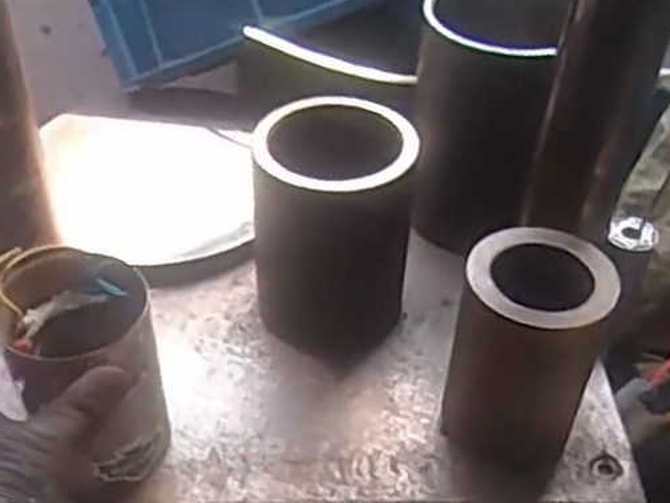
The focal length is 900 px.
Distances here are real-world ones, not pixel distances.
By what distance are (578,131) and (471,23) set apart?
17.8 cm

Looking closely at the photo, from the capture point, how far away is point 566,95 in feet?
1.928

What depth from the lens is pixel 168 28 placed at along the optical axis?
2.788 feet

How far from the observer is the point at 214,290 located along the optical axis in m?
0.718

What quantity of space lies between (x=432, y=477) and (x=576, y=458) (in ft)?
0.327

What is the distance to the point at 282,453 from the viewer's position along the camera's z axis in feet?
1.958

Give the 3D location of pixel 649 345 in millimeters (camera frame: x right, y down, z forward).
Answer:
(289, 88, 841)

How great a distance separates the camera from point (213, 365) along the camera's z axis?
0.654m

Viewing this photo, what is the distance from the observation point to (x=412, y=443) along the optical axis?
1.990 feet

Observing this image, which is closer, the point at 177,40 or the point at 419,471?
the point at 419,471

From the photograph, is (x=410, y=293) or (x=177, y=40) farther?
(x=177, y=40)

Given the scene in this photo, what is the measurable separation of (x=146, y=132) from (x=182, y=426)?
1.185 ft

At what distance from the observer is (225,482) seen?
578mm

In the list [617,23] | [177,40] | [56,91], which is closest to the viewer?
[617,23]

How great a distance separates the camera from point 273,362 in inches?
25.97

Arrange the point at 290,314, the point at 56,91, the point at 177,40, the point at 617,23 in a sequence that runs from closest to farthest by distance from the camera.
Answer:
the point at 617,23 < the point at 290,314 < the point at 177,40 < the point at 56,91

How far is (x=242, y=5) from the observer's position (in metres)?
0.841

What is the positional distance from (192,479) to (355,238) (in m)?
0.193

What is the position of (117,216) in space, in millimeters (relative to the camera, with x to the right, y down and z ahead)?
(-189, -30, 775)

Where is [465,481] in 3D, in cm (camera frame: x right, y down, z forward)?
(8.6, 15.1, 58.3)

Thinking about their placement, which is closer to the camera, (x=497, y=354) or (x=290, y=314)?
(x=497, y=354)

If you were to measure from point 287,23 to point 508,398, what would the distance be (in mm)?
435

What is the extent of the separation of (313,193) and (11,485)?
0.880 feet
